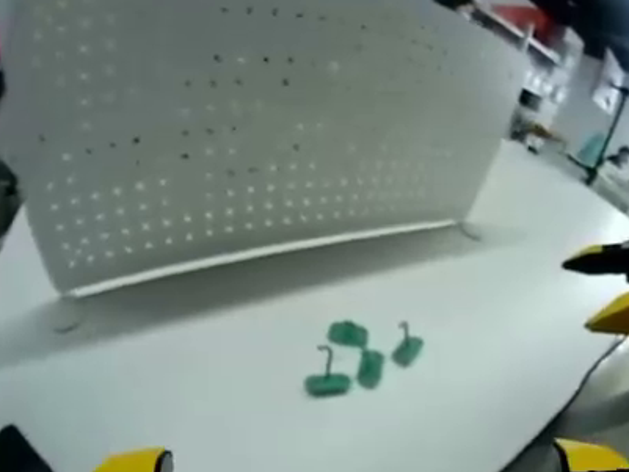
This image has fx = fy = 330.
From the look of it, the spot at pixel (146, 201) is 33 cm from the camera.
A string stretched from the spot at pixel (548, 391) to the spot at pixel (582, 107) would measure 525 cm.
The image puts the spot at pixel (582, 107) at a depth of 348 cm.
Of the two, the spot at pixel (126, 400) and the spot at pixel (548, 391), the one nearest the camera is the spot at pixel (126, 400).
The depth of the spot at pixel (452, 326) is 39 cm.
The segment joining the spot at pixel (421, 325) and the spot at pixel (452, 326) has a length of 5 cm.
